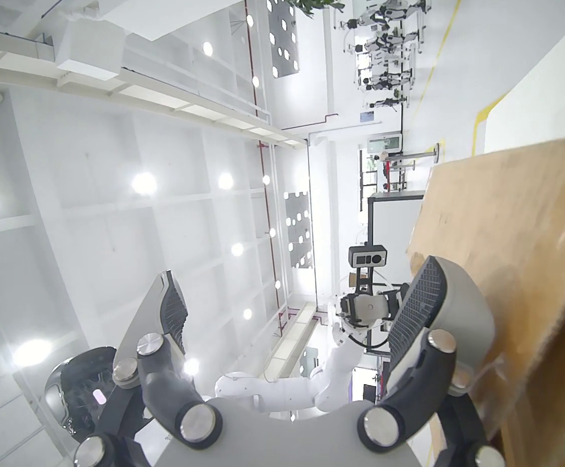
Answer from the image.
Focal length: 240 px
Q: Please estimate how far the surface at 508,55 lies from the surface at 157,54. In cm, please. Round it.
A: Approximately 503 cm.
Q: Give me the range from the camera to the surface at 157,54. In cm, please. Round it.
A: Approximately 435 cm.
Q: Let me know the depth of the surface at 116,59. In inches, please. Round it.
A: Approximately 132 in.
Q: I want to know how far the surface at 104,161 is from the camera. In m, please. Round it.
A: Approximately 3.92 m.
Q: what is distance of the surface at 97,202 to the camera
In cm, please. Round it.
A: Approximately 381 cm.
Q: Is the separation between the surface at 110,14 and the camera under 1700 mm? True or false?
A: False.
